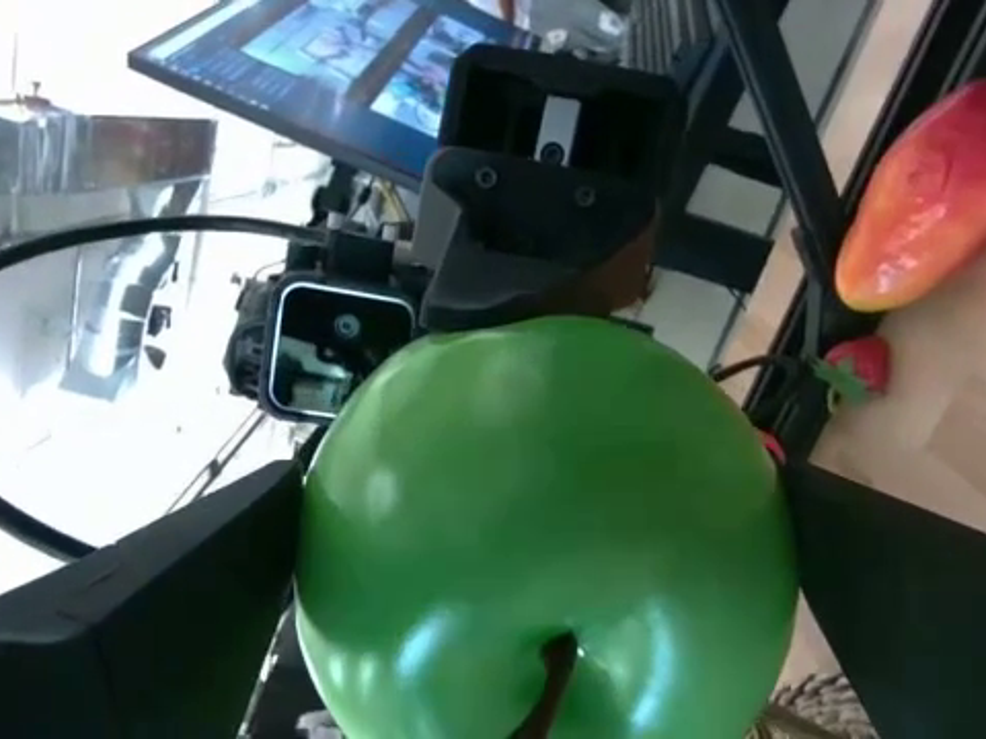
I'm trying to figure out where the green apple is compared to the tips of the gripper fingers. Can you give me x, y, z in cm? The axes follow the camera: x right, y down, z forward.
-0.2, -0.3, -2.4
